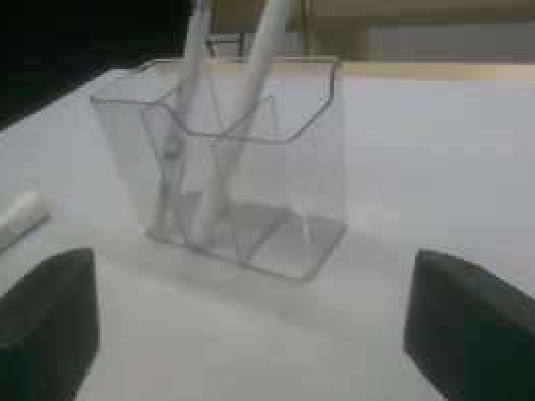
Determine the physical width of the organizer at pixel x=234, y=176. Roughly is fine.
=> I'd say 13 cm.
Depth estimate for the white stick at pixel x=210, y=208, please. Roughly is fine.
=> Close to 25 cm.
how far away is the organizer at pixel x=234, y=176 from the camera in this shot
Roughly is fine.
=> It's about 22 cm away.
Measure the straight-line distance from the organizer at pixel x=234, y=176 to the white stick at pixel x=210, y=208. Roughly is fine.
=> About 3 cm apart.
